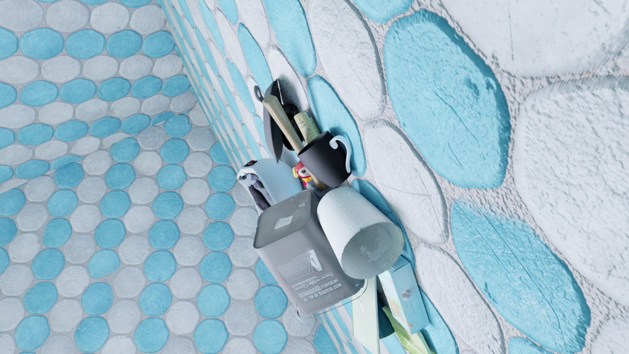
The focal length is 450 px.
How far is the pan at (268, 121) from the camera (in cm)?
106.9
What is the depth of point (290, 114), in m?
1.119
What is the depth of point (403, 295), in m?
0.919
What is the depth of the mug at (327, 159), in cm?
92.5
